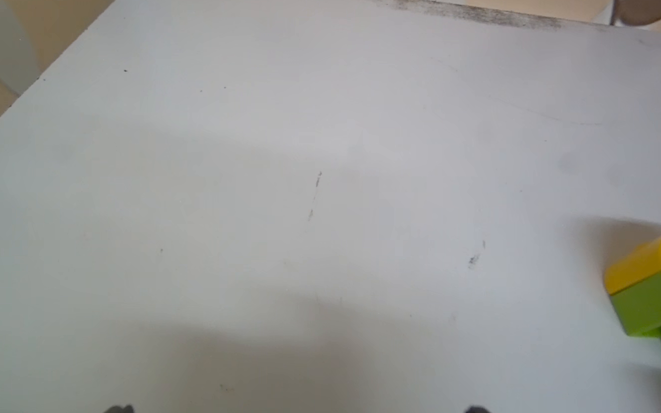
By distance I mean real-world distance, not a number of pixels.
Estimate the distance that separates the spot at pixel 5,406 and the spot at pixel 417,381. ~17.6 centimeters
Estimate the distance that separates the spot at pixel 101,183 and the spot at pixel 594,172. ~31.4 centimeters
Estimate the distance that separates the spot at pixel 190,119 and the spot at pixel 84,69. ~10.6 centimeters
How far from the camera would you say the spot at pixel 190,119 is? Estimated at 23.2 centimeters.
Relative to the camera, is the spot at pixel 5,406 nearer than the spot at pixel 84,69? (yes/no) Yes.
Is the spot at pixel 417,381 more distant from the camera than 19 centimeters? (yes/no) No.
